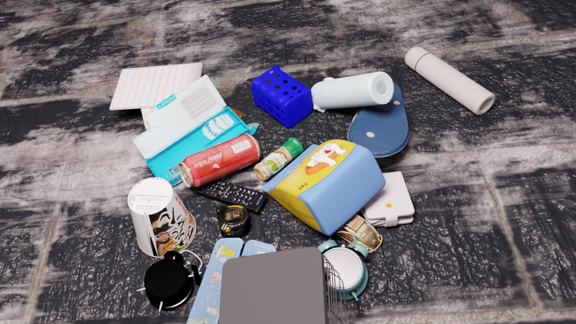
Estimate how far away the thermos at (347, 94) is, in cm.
110.1
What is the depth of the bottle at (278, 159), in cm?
108.7
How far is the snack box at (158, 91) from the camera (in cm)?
125.9
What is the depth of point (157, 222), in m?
0.94
